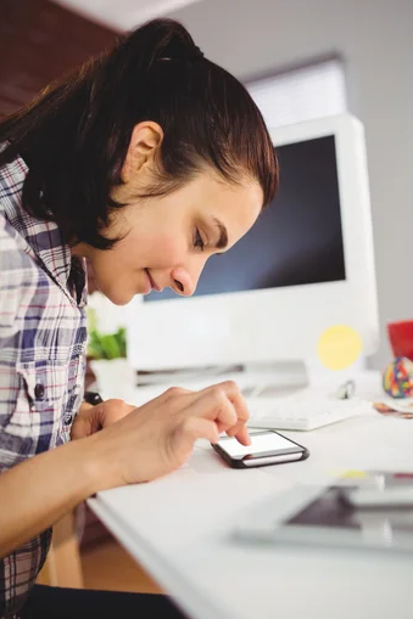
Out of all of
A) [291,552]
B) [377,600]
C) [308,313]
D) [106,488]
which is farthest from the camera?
[308,313]

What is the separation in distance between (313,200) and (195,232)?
0.43 m

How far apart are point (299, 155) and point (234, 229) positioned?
16.3 inches

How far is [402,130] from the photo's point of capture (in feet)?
8.42

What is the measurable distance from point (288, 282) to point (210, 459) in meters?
0.55

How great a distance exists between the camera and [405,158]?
2.57m

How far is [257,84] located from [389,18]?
697 mm

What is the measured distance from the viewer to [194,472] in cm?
54

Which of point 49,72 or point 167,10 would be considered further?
point 167,10

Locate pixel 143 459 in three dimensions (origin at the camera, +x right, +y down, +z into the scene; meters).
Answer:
(-0.06, 0.13, 0.50)

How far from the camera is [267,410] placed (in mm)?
769

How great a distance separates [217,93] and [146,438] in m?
0.44

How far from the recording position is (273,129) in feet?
3.61

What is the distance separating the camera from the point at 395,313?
2.58 m

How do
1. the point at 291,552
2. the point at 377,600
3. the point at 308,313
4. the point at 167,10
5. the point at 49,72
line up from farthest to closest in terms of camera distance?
the point at 167,10 → the point at 49,72 → the point at 308,313 → the point at 291,552 → the point at 377,600

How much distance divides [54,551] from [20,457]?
0.64 metres

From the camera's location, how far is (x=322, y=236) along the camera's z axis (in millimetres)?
1057

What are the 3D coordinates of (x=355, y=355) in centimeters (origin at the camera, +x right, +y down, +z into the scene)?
(26, 8, 102)

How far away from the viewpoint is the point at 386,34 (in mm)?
2597

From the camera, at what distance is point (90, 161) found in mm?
669

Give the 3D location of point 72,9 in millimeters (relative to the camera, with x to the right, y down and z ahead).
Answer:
(-594, -1335, 2577)

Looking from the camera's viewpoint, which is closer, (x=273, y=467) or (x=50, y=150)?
(x=273, y=467)

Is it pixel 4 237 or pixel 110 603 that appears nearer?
pixel 4 237
